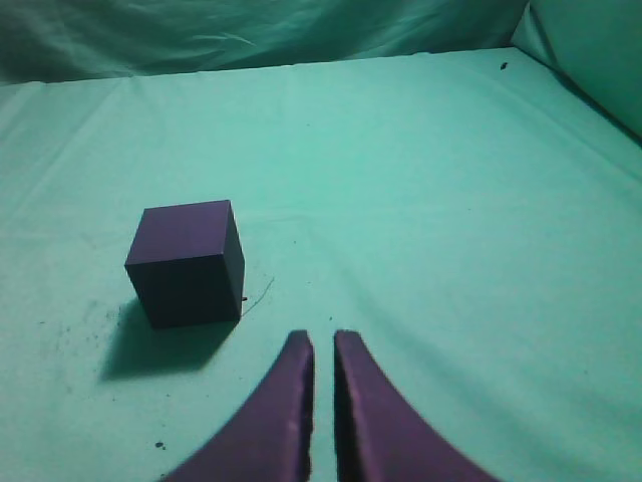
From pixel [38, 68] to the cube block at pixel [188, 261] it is 60.3 cm.
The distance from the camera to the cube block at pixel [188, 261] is 26.4 cm.
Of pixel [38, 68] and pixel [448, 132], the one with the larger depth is pixel [38, 68].
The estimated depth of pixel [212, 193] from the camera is 41.4 cm.
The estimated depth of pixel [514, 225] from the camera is 35.2 cm.
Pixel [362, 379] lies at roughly 9.1 cm from the camera.
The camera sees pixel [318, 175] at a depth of 42.7 cm.
